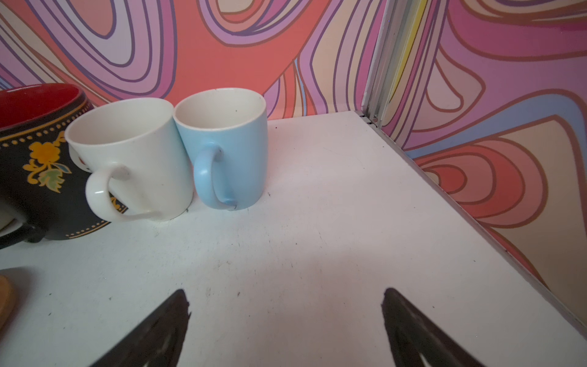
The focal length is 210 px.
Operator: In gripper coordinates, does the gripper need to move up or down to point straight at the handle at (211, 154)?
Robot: Up.
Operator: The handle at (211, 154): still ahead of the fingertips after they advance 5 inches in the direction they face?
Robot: No.
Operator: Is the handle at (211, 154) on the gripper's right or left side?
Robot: Left.
